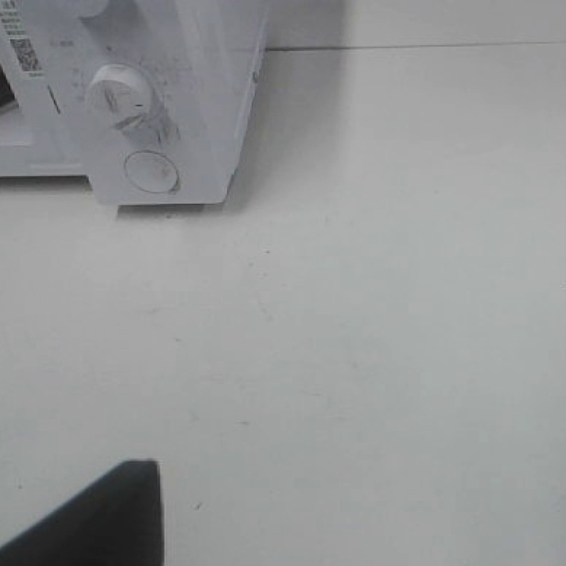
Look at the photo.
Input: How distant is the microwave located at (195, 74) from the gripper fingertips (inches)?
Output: 15.5
